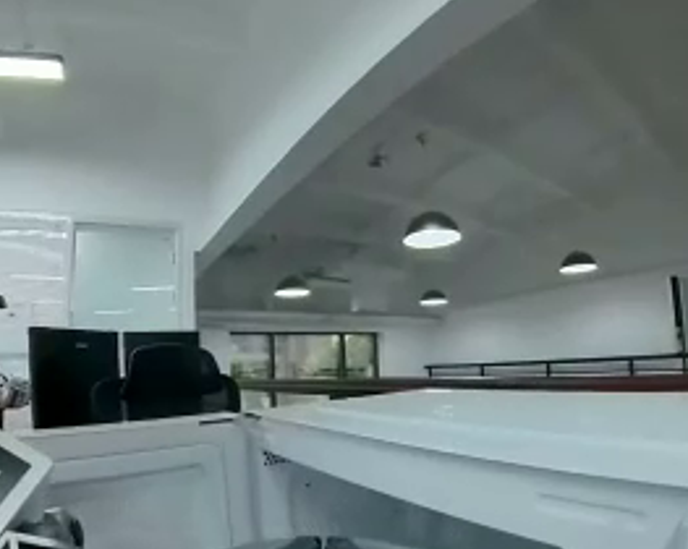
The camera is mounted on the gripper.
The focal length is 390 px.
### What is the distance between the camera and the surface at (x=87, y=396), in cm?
132.4 centimetres

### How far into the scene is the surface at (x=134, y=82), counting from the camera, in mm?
3196 millimetres

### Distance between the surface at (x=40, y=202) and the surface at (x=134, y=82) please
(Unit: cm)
131.9 centimetres

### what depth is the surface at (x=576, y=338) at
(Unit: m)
4.962 metres

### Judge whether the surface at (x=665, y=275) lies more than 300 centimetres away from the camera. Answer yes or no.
Yes

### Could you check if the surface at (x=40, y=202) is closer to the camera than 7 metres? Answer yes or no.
Yes

